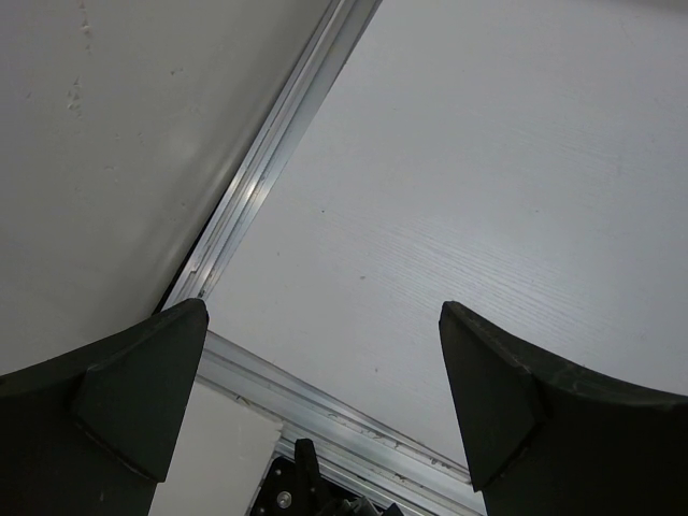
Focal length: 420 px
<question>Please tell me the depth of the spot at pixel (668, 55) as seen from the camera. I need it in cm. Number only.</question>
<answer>53</answer>
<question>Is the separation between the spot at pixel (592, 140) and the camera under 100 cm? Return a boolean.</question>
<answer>true</answer>
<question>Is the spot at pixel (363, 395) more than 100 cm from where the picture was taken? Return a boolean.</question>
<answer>false</answer>
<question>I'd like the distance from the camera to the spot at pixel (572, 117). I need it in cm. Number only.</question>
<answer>52</answer>
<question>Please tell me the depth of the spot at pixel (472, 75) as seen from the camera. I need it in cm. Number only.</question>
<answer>56</answer>
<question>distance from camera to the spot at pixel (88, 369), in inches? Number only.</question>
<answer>3</answer>
